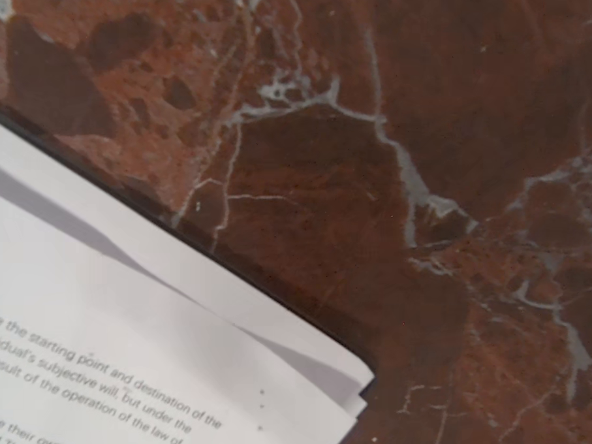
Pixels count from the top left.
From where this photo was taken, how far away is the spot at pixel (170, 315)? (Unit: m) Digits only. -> 0.126
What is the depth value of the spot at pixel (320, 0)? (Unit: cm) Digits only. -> 12.3
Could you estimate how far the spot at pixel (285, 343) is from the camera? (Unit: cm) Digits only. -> 13.2
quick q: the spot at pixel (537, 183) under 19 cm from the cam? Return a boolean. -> true
